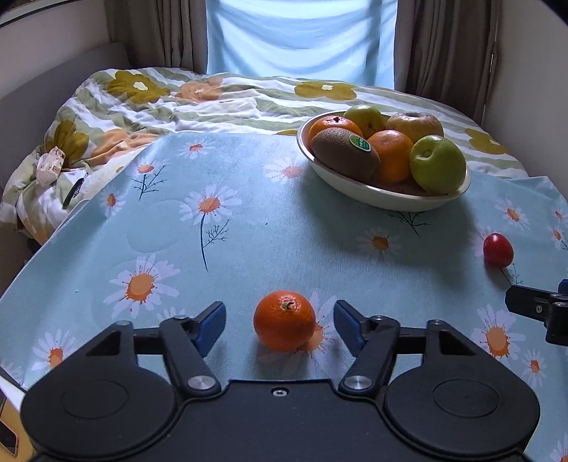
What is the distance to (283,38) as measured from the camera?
1194 mm

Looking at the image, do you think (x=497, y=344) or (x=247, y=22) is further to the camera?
(x=247, y=22)

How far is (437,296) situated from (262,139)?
28.4cm

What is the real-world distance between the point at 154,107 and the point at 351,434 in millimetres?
1206

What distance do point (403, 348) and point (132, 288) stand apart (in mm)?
196

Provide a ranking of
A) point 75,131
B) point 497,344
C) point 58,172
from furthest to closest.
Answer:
point 75,131, point 58,172, point 497,344

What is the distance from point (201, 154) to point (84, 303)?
0.757ft

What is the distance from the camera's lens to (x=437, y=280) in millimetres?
186

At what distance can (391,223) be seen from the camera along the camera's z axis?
0.230 meters

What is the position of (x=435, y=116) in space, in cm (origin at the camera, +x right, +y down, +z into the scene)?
(65.9, -54.7, 87.9)

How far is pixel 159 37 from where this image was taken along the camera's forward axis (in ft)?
3.501

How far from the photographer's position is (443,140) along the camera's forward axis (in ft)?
0.607

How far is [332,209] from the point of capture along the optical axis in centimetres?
24.3

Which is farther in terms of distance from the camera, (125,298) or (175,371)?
(125,298)

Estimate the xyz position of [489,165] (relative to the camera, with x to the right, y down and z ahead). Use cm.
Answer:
(66.6, -25.6, 61.6)

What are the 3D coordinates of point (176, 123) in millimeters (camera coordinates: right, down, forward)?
(-384, -460, 861)

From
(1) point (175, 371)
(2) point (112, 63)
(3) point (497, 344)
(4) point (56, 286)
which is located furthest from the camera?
(2) point (112, 63)

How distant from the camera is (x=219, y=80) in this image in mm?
1084

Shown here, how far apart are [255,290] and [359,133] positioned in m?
0.194

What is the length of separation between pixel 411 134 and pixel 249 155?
0.630ft

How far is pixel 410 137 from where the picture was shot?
242mm

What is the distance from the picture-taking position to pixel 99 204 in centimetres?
23.1

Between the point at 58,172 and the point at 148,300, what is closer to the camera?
the point at 148,300
